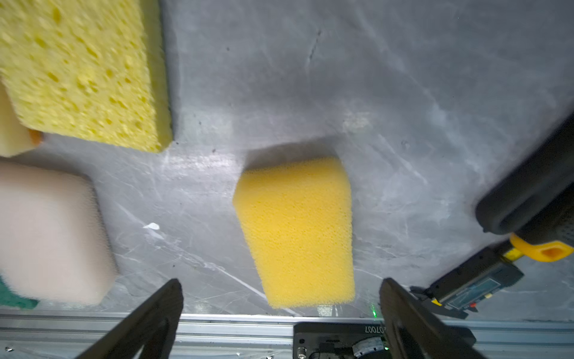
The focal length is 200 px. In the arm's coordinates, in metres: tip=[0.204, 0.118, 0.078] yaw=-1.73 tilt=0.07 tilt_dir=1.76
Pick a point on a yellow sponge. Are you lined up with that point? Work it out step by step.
Yellow sponge: pixel (298, 229)
Going straight down, the gripper lands at: (282, 226)
Offset right in the image: about 0.011 m
Offset up in the image: about -0.003 m
Image right, in the arm's axes = (cos(yaw), sin(yaw)) = (cos(-1.73), sin(-1.73)) = (-0.159, -0.987)
Image up, in the arm's axes = (-sin(yaw), cos(yaw)) = (0.987, -0.159)
Move = offset right * image right + offset up * image up = 0.011 * (-0.159, -0.987) + (-0.003) * (0.987, -0.159) = (-0.005, -0.010) m
New position = tip + move = (0.204, 0.118) + (-0.005, -0.010) = (0.199, 0.108) m
Distance to move = sqrt((-0.005)^2 + (-0.010)^2) = 0.011 m
Lined up (within 0.02 m)? 0.011 < 0.02, so yes
